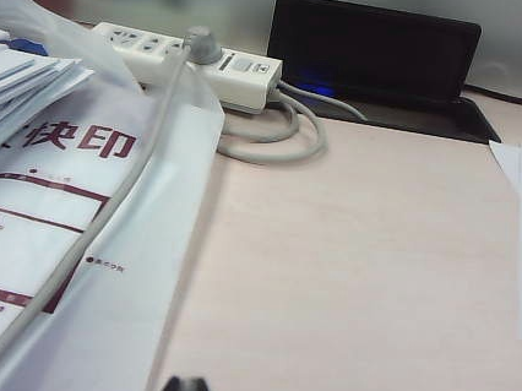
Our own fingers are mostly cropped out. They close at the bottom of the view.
What's the remaining forward stroke to the power strip?
[A] 0.774 metres
[B] 1.429 metres
[C] 0.419 metres
Answer: [C]
What lateral offset separates the power strip from the gripper's fingertips? Give it in m.
Answer: right by 0.007 metres
